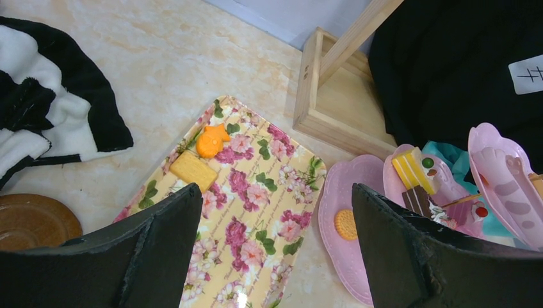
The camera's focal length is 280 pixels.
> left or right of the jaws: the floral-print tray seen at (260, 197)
left
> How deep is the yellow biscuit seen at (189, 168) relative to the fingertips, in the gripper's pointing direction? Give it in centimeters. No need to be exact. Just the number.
14
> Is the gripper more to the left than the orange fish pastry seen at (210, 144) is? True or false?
false
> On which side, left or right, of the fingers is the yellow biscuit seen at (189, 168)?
left
